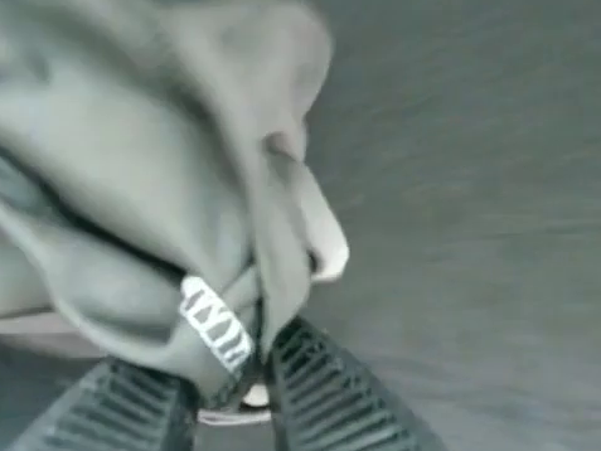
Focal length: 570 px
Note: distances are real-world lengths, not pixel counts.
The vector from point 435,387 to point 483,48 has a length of 11.6 cm.
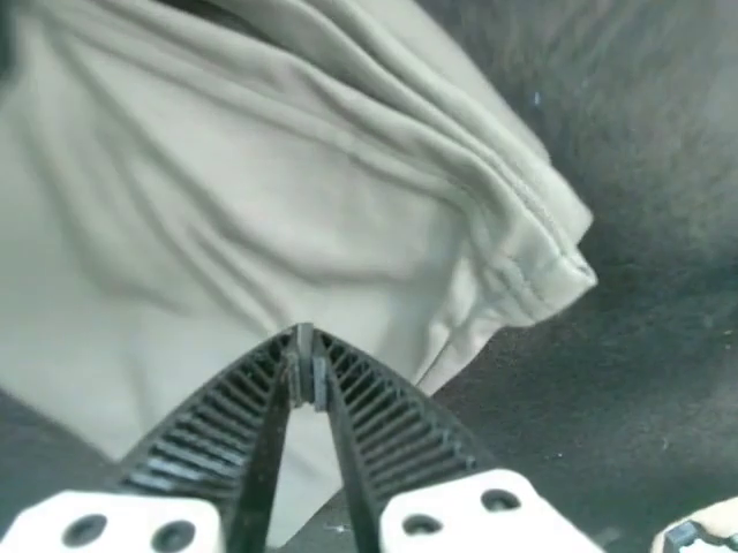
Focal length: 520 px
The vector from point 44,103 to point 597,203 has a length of 18.1 cm.
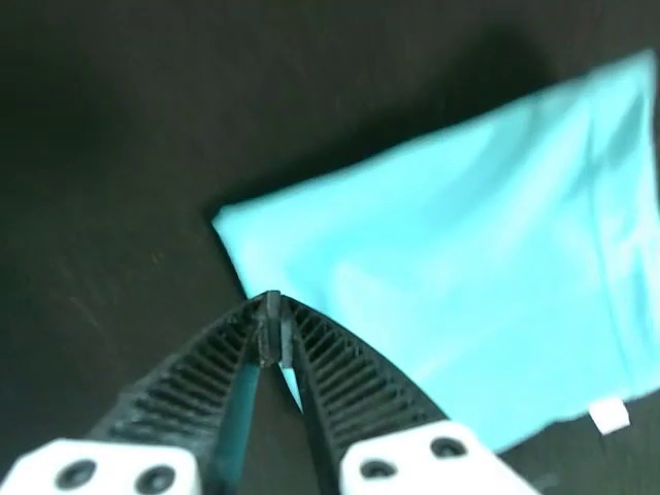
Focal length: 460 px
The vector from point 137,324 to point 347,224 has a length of 11.5 cm.
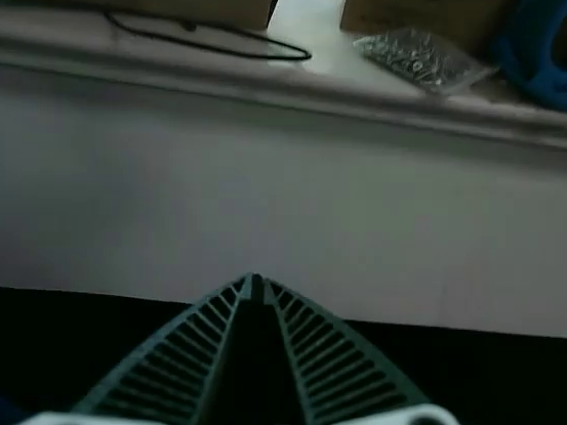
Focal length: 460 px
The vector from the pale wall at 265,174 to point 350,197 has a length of 8.0 cm.
